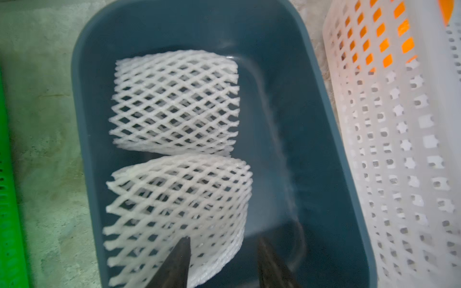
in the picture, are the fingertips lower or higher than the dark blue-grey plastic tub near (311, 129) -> Lower
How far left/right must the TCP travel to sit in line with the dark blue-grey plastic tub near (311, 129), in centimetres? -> Right: 6.5 centimetres
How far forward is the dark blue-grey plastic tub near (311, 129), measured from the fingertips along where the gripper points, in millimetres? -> Around 52 millimetres
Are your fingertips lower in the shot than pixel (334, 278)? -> No
